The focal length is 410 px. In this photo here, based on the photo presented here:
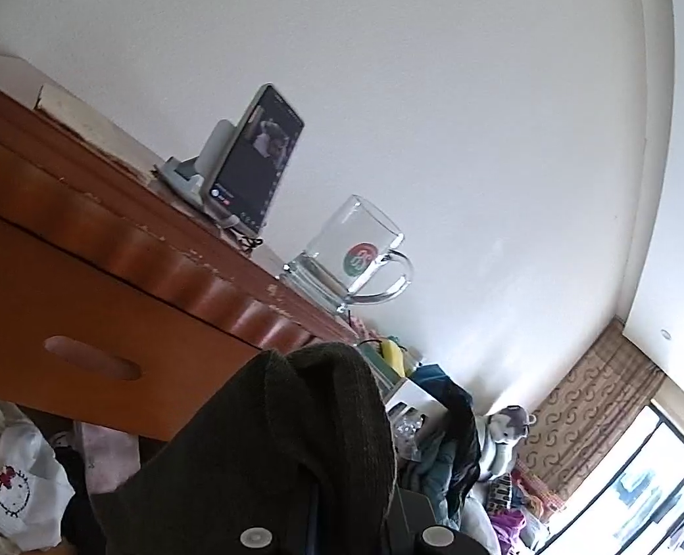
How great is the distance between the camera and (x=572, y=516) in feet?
9.602

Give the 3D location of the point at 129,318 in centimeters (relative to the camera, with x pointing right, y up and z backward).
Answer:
(-17.4, -2.8, -29.9)

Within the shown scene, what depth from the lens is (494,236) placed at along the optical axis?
136.1 cm

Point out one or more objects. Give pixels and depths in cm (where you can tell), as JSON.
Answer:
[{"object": "clear glass mug", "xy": [351, 259]}, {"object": "grey knitted underwear garment", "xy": [275, 464]}, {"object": "stand", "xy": [214, 148], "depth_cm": 35.8}]

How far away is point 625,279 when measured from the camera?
112.76 inches

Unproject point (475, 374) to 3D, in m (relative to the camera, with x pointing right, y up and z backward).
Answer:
(0.681, -0.477, -1.931)

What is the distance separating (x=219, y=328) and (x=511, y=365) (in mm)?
2228

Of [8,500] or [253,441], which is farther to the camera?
[8,500]

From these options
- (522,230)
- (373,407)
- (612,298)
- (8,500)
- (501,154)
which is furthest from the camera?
(612,298)

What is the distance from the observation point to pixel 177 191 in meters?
0.338

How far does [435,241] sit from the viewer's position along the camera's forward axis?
1.189 m

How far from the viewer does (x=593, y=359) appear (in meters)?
3.410

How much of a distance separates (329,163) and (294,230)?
165 mm

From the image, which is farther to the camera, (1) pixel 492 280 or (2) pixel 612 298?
(2) pixel 612 298

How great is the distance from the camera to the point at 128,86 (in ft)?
1.699

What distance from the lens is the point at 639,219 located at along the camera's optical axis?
2.233m

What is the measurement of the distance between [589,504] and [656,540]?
91.3cm

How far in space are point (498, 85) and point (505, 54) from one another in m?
0.098
